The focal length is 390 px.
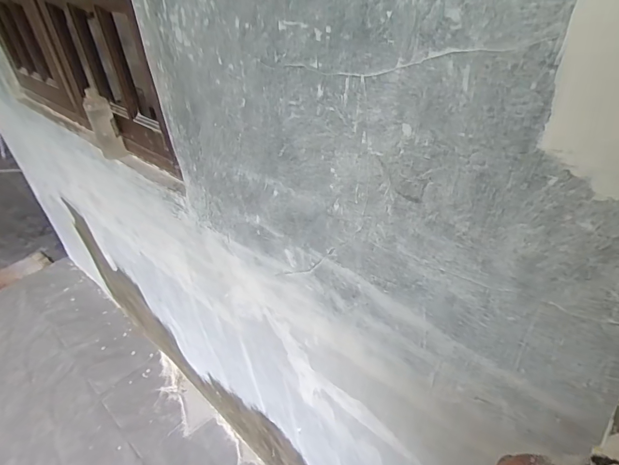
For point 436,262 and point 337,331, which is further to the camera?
point 337,331

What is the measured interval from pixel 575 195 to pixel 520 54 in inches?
3.97

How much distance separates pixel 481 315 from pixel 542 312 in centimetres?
5.7

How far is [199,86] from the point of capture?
0.512 m

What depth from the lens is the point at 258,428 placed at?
1.206 meters

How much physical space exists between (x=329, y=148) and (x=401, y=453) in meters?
0.498

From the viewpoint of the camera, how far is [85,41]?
78.9 centimetres

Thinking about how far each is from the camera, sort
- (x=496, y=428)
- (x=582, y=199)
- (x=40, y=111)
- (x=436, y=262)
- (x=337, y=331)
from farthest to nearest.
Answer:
(x=40, y=111)
(x=337, y=331)
(x=496, y=428)
(x=436, y=262)
(x=582, y=199)

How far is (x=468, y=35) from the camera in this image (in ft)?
0.856

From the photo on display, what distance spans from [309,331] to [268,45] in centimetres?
42.3

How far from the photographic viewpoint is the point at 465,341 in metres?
0.397

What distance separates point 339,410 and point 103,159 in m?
0.744

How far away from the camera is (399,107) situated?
32.6cm

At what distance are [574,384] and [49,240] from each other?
274.5 centimetres

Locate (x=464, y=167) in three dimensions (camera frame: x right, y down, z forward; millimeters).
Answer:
(124, -52, 309)

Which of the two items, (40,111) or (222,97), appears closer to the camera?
(222,97)

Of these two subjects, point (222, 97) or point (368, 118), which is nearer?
point (368, 118)

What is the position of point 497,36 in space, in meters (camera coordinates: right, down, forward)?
(0.121, -0.126, 0.249)

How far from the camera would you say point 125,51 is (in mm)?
746

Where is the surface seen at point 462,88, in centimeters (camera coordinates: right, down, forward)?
(11.1, -10.5, 28.1)

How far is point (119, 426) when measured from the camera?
5.071 ft

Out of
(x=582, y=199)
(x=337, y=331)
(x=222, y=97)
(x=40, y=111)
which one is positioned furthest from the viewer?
(x=40, y=111)

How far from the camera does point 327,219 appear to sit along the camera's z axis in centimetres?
46.2
